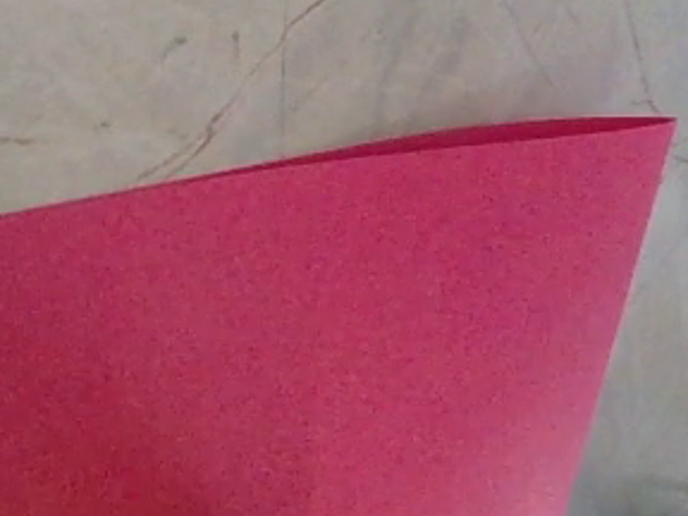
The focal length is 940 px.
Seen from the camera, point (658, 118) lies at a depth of 0.12 m.
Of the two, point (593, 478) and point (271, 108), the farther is point (593, 478).
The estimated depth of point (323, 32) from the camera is 0.08 m.
